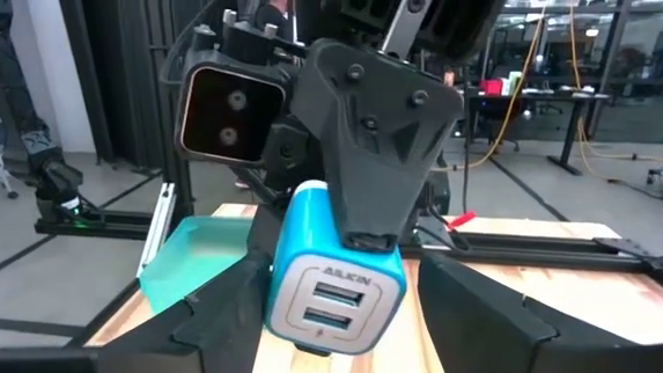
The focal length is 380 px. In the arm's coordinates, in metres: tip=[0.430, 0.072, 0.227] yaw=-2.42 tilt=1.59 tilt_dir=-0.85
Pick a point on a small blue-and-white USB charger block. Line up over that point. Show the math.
Small blue-and-white USB charger block: pixel (337, 291)
Spot straight below the gripper: (350, 269)
Offset right in the image ≈ -0.005 m
Offset up in the image ≈ -0.017 m
Image right, in the arm's axes = (cos(yaw), sin(yaw)) = (cos(-2.42), sin(-2.42)) = (-0.751, -0.661)
Image up, in the arm's axes = (-sin(yaw), cos(yaw)) = (0.661, -0.751)
Move = offset right · image right + offset up · image up = -0.005 · (-0.751, -0.661) + (-0.017) · (0.661, -0.751) = (-0.007, 0.016) m
Goal = tip + move = (0.430, 0.072) + (-0.007, 0.016) = (0.423, 0.088) m
Length of the move = √((-0.007)² + 0.016²) = 0.017 m
Lined up before the move (within 0.02 m)? 0.017 < 0.02, so yes
